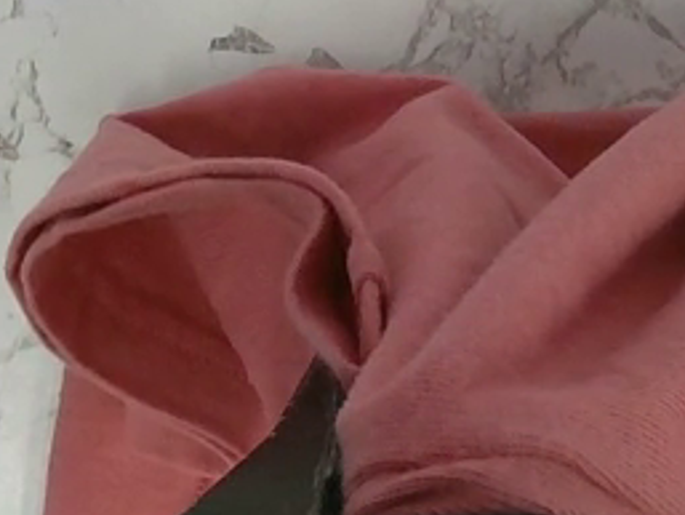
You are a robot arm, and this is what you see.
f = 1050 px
**Question:** Point (291, 212) — depth (centimetres)? Return JSON.
**Answer:** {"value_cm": 17.6}

**Question:** Tell me the distance from the camera to point (563, 294). (Unit: centimetres) Return JSON.
**Answer:** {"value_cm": 12.7}

**Question:** Given 40 cm, is point (185, 460) nearer the camera than that? Return JSON.
**Answer:** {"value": true}

